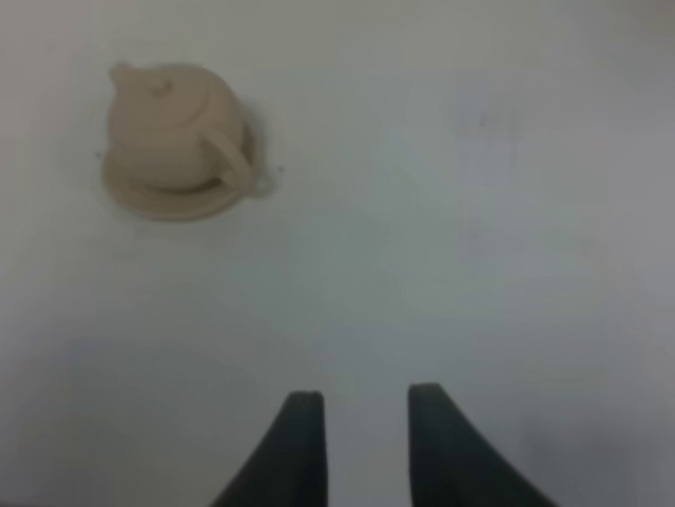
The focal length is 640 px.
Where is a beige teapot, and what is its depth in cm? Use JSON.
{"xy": [176, 164], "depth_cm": 40.9}
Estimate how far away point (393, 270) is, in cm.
41.8
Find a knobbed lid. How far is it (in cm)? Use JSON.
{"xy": [160, 99], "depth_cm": 40.2}
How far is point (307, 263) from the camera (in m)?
0.42
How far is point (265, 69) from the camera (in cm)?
53.0
